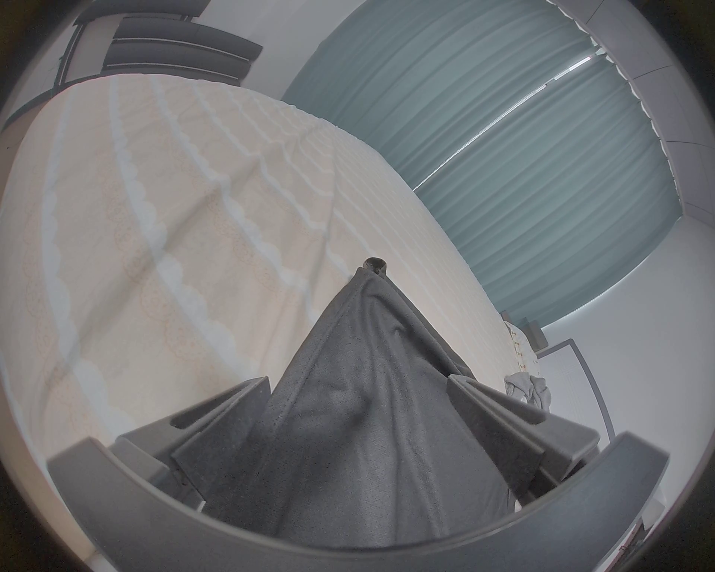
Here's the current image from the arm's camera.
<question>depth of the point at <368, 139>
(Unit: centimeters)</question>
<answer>138.3 centimeters</answer>
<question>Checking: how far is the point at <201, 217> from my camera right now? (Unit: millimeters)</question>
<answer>121 millimeters</answer>
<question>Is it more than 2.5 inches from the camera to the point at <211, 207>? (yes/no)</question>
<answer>yes</answer>
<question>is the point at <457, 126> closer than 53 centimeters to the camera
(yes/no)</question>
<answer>no</answer>
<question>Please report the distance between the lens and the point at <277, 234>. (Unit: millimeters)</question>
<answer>173 millimeters</answer>
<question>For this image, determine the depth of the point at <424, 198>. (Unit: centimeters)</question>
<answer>141.4 centimeters</answer>
